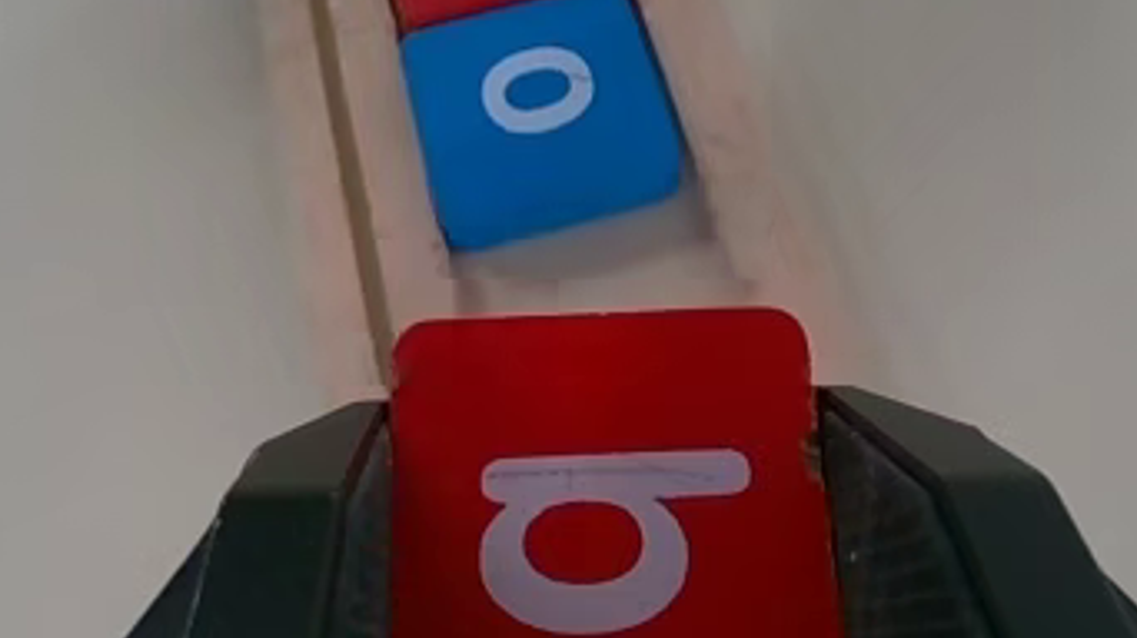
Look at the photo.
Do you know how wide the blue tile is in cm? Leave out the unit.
3.2
